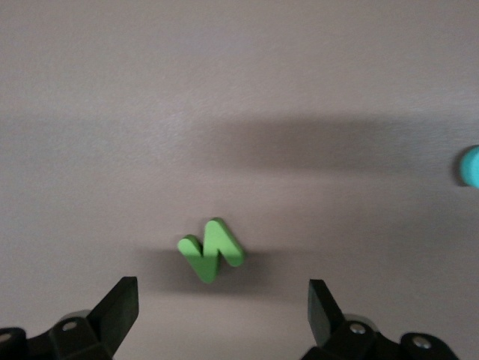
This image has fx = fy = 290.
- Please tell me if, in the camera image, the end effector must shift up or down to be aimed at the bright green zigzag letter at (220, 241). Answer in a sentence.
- Shift up.
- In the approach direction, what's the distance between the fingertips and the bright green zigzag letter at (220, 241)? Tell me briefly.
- Estimated 1.0 centimeters.
